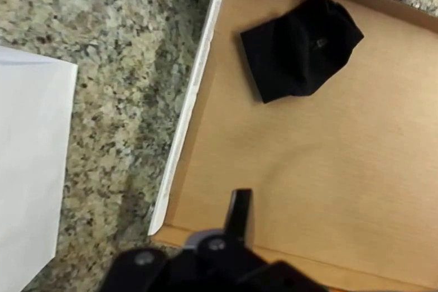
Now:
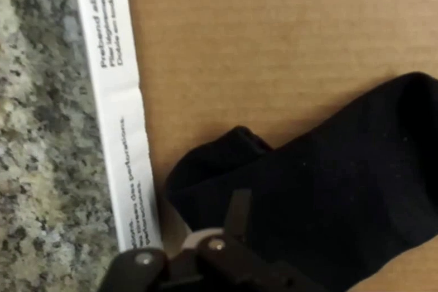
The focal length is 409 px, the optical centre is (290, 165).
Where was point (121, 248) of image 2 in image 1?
[165, 162]
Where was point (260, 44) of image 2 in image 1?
[247, 99]
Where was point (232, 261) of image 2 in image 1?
on the gripper
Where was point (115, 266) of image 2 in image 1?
on the gripper
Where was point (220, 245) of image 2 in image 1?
on the gripper
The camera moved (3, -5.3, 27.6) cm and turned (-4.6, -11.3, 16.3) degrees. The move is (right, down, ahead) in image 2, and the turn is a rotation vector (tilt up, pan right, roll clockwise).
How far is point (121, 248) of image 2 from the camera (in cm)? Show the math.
Match in image 1: (165, 162)
Lens distortion: small
With the camera's turn undone = (165, 162) rotated by (4.6, 11.3, -16.3) degrees = (248, 153)
Parallax in x = 248 - 121 = 127 px
Pixels from centre = 248 - 290 = -42 px
Depth = (focal length * move right - pixels from centre * move ahead) / parallax = (409 * 3 - (-42) * 27.6) / 127 = (1227 - (-1159.2)) / 127 = 2386.2 / 127 = 18.8 cm
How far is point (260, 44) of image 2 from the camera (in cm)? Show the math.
Match in image 1: (247, 99)
Lens distortion: small
With the camera's turn undone = (247, 99) rotated by (4.6, 11.3, -16.3) degrees = (305, 69)
Parallax in x = 305 - 260 = 45 px
Pixels from centre = 305 - 290 = 15 px
Depth = (focal length * move right - pixels from centre * move ahead) / parallax = (409 * 3 - 15 * 27.6) / 45 = (1227 - 414) / 45 = 813 / 45 = 18.1 cm
